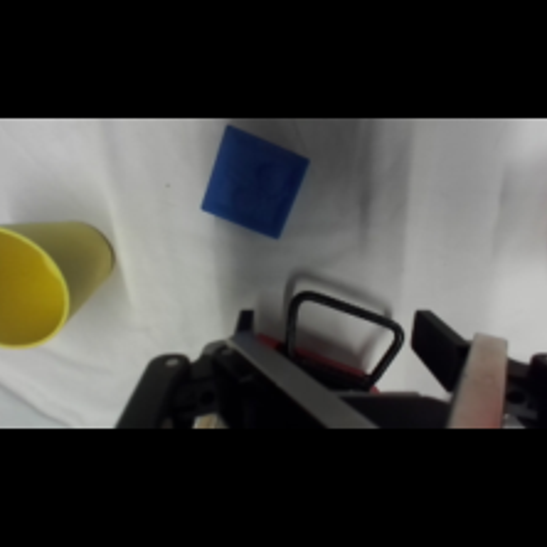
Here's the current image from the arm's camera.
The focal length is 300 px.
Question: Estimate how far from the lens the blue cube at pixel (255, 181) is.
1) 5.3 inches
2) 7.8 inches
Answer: 2) 7.8 inches

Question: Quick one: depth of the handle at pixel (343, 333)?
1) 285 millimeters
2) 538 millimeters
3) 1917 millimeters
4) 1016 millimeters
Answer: 1) 285 millimeters

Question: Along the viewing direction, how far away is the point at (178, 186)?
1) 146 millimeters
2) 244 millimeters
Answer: 2) 244 millimeters

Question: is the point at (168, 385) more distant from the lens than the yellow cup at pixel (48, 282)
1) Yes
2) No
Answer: 2) No

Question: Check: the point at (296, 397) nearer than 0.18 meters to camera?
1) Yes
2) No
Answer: 1) Yes

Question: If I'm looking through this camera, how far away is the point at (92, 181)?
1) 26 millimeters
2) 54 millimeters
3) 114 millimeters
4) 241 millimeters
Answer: 4) 241 millimeters

